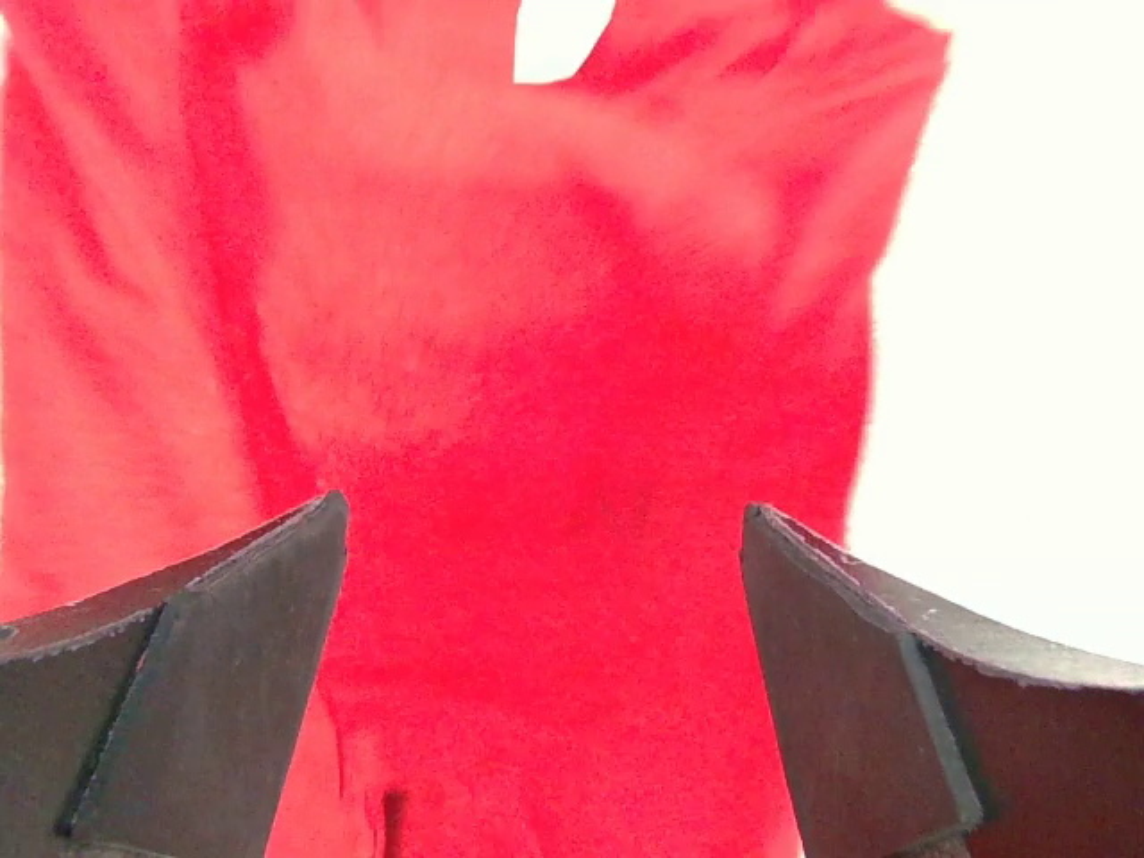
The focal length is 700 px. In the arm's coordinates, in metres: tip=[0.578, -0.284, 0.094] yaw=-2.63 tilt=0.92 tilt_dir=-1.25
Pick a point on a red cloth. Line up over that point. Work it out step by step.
Red cloth: pixel (555, 320)
Where the gripper would land: (502, 496)
Error right in the image ≈ 0.014 m
Error up in the image ≈ 0.052 m
Image right, in the arm's axes = (cos(yaw), sin(yaw)) = (cos(-2.63), sin(-2.63)) = (-0.872, -0.490)
Image up, in the arm's axes = (-sin(yaw), cos(yaw)) = (0.490, -0.872)
Move = error right × image right + error up × image up = 0.014 × (-0.872, -0.490) + 0.052 × (0.490, -0.872) = (0.013, -0.052) m
New position = tip + move = (0.578, -0.284) + (0.013, -0.052) = (0.591, -0.336) m
Length of the move = √(0.013² + (-0.052)²) = 0.054 m
Already lined up (within 0.02 m)? 0.054 ≥ 0.02, so no
